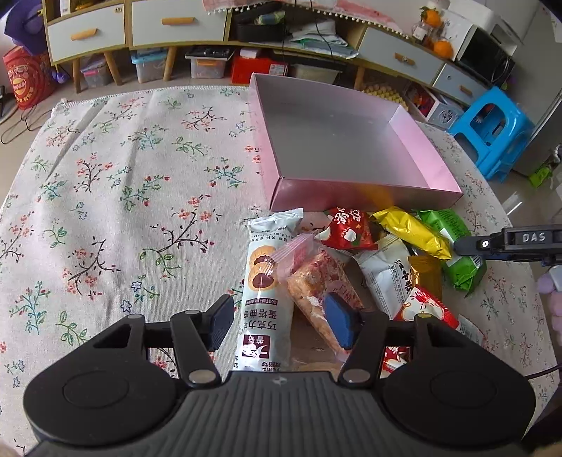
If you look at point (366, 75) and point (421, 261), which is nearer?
point (421, 261)

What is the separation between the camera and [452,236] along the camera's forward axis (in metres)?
0.23

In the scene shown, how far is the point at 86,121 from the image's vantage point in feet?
0.82

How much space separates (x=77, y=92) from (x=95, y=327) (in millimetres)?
1204

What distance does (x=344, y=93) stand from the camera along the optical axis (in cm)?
33.5

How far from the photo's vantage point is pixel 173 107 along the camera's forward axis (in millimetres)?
288

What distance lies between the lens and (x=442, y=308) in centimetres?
17.2

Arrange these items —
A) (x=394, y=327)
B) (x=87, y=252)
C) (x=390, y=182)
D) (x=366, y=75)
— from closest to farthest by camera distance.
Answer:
(x=394, y=327)
(x=87, y=252)
(x=390, y=182)
(x=366, y=75)

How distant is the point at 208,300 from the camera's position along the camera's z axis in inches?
7.30

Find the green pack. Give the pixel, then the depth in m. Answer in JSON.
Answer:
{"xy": [456, 260], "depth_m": 0.228}

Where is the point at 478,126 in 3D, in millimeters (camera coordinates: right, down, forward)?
(1234, -691, 1147)

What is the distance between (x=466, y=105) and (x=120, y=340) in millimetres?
1706

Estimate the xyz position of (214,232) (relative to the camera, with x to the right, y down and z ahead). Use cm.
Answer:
(-5.3, -0.6, 21.5)

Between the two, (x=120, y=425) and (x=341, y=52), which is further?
(x=341, y=52)

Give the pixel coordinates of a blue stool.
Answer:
(492, 129)

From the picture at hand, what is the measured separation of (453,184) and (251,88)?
0.29 metres

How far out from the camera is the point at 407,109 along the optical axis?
3.669ft

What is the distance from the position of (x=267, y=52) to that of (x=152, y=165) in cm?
92.3

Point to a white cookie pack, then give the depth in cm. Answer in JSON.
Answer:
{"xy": [266, 281], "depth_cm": 17.1}

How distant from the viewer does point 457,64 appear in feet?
2.78

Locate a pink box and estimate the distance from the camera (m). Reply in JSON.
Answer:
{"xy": [351, 191], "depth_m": 0.228}
